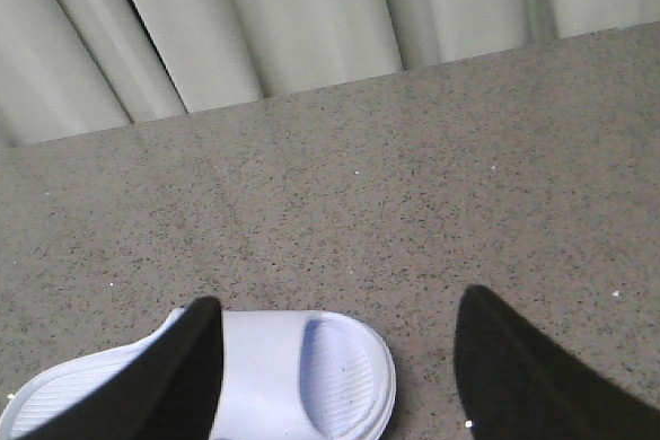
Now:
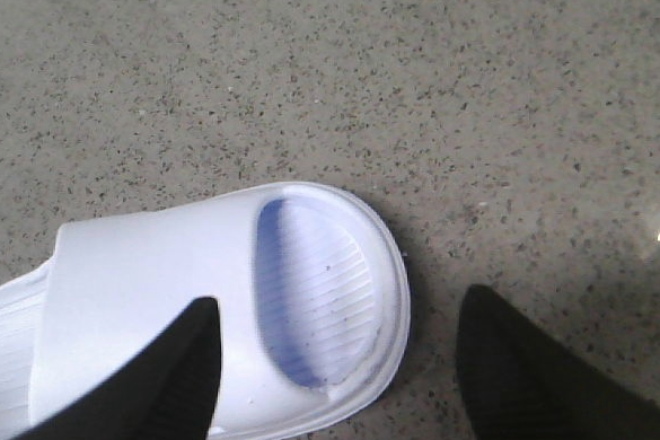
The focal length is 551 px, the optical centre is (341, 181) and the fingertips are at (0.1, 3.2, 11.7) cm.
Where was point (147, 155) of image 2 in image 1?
[221, 284]
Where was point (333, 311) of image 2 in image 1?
[342, 397]
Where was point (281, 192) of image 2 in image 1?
[320, 315]
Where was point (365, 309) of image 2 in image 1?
[365, 395]
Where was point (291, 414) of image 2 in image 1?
out of view
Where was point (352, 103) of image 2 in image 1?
[373, 273]
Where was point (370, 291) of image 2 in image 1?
[370, 383]
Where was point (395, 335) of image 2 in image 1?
[384, 408]
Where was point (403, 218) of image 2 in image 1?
[396, 351]
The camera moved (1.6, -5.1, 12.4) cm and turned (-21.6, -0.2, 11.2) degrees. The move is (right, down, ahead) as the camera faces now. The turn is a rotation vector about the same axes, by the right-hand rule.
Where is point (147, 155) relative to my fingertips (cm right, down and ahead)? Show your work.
Same point in image 1: (221, 284)
Lens distortion: small
Without the rotation = (221, 284) rotated by (21.6, 0.2, -11.2) degrees = (226, 96)
Shift in x = 226 - 147 = 79 px
Pixels from centre = 226 - 341 = -115 px
Depth = (focal length · move right - pixels from centre · move ahead) / shift = (551 · 1.6 - (-115) · 12.4) / 79 = (881.6 - (-1426)) / 79 = 2307.6 / 79 = 29.2 cm
Right of the camera = (x - centre x) · depth / focal length = (147 - 341) · 29.2 / 551 = -10.3 cm
Down from the camera = (y - centre y) · depth / focal length = (155 - 181) · 29.2 / 551 = -1.4 cm
Offset = (right, down, depth) - fingertips = (-10.3, -1.4, 29.2) - (0.1, 3.2, 11.7) = (-10.4, -4.6, 17.5) cm
Between the fingers? no
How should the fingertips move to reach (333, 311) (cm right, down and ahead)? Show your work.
Same point in image 1: (342, 397)
Lens distortion: small
Without the rotation = (342, 397) rotated by (21.6, 0.2, -11.2) degrees = (363, 176)
Shift in y = 176 - 311 = -135 px
Pixels from centre = 176 - 181 = -5 px
Depth = (focal length · move down - pixels from centre · move ahead) / shift = (551 · (-5.1) - (-5) · 12.4) / (-135) = (-2810.1 - (-62)) / (-135) = -2748.1 / (-135) = 20.4 cm
Right of the camera = (x - centre x) · depth / focal length = (333 - 341) · 20.4 / 551 = -0.3 cm
Down from the camera = (y - centre y) · depth / focal length = (311 - 181) · 20.4 / 551 = 4.8 cm
Offset = (right, down, depth) - fingertips = (-0.3, 4.8, 20.4) - (0.1, 3.2, 11.7) = (-0.4, 1.6, 8.7) cm
Between the fingers? no
